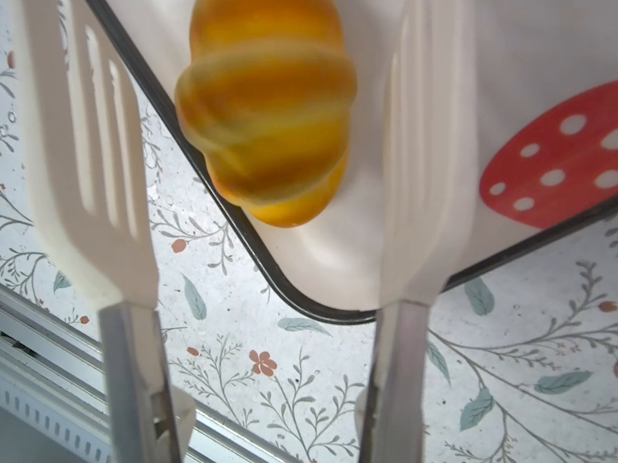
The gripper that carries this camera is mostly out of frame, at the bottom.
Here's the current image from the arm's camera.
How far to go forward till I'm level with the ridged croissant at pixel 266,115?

0.048m.

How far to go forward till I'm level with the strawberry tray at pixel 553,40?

0.072m.

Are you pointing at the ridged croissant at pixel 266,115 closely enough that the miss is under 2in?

No.

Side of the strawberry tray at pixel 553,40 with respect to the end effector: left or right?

Right.

